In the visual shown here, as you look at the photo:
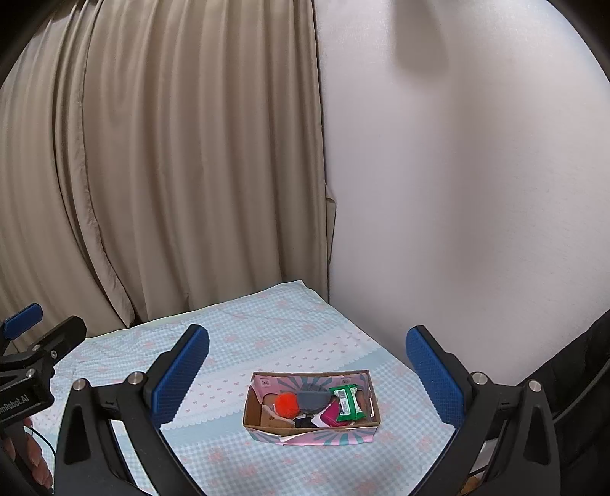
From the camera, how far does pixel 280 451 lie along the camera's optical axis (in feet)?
1.290

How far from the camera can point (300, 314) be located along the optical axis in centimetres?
86.5

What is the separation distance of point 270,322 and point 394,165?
67.7cm

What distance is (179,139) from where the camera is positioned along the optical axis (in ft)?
2.342

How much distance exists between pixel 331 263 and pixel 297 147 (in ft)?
1.819

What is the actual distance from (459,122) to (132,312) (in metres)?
1.367

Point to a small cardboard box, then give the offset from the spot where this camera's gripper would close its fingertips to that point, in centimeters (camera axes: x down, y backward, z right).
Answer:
[254, 412], offset (32.4, -32.7, -11.5)

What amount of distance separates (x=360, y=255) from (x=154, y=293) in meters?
0.876

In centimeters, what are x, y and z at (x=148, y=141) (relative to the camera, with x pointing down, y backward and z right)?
(-44.9, -67.5, -59.4)

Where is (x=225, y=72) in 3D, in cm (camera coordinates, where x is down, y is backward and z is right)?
(-73.3, -67.0, -30.5)

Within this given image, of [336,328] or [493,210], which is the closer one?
[493,210]

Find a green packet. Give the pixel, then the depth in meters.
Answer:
(347, 403), 0.448 meters

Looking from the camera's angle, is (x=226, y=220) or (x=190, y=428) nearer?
(x=190, y=428)

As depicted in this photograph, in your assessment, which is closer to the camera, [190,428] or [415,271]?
[190,428]

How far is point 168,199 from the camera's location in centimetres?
80.8

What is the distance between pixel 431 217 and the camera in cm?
57.2

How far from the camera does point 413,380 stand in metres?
0.545

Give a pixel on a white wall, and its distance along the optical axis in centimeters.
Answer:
[458,191], 47.3 centimeters

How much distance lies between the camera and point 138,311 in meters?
0.868

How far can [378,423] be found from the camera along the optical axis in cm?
36.7

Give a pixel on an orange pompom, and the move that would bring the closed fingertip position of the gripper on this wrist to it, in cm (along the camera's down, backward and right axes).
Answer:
(287, 405), offset (30.6, -34.1, -3.7)
